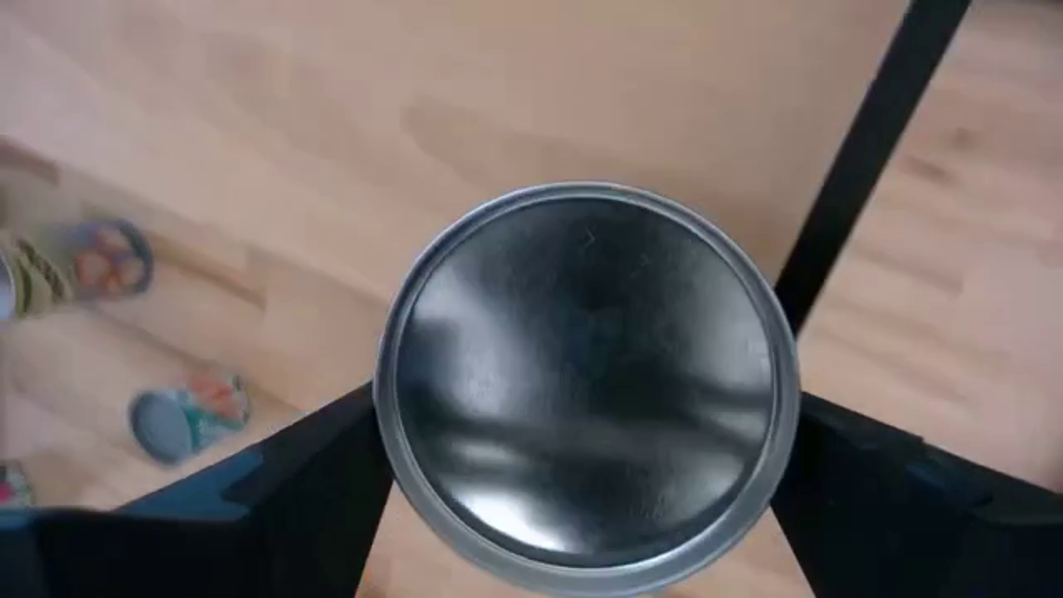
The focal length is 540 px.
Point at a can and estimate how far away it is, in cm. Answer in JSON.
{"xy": [190, 414], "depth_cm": 40.6}
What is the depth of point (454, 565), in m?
0.418
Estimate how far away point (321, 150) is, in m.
0.210
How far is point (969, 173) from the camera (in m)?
0.267
